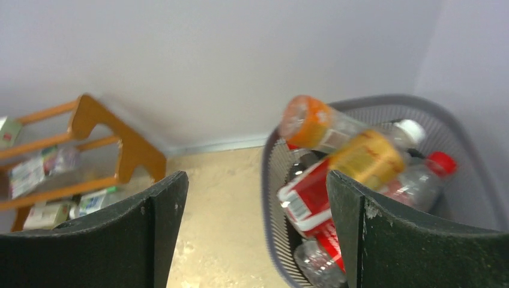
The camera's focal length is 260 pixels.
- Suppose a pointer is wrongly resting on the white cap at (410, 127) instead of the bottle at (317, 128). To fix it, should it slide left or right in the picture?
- left
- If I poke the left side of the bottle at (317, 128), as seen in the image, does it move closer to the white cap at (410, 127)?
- yes
